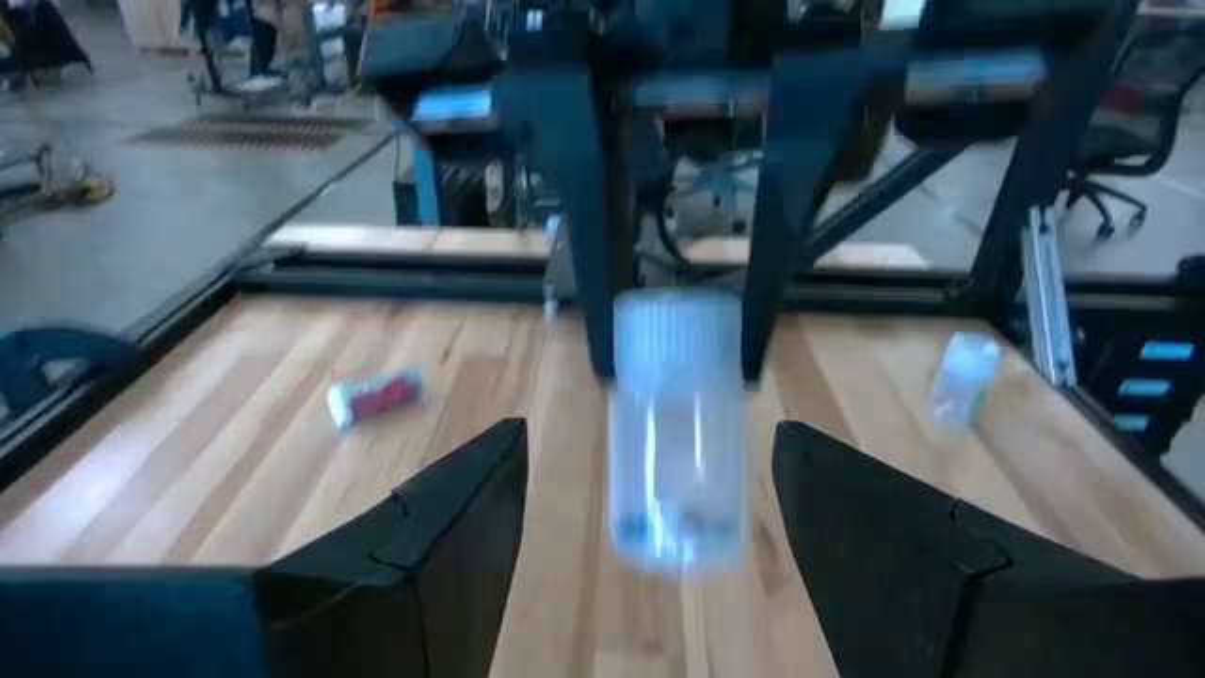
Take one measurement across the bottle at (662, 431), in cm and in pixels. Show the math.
Physical size ≈ 3.2 cm
Endpoints: (610, 431), (744, 431)
Apparent size = 744 - 610 = 134 px
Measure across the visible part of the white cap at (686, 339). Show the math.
Physical size ≈ 2.9 cm
Endpoints: (616, 339), (739, 339)
Apparent size = 739 - 616 = 123 px
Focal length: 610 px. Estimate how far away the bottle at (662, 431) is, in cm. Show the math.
Distance = focal length × physical size / apparent size = 610 × 3.2 / 134 = 14.6 cm
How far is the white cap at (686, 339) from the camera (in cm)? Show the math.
Distance = focal length × physical size / apparent size = 610 × 2.9 / 123 = 14.4 cm
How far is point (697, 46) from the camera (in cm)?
16.9
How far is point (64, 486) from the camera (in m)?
0.371
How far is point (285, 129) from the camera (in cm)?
429.7
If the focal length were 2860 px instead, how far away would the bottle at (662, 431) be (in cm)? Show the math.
Distance = focal length × physical size / apparent size = 2860 × 3.2 / 134 = 68.3 cm
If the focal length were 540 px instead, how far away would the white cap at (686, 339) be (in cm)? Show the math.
Distance = focal length × physical size / apparent size = 540 × 2.9 / 123 = 12.7 cm
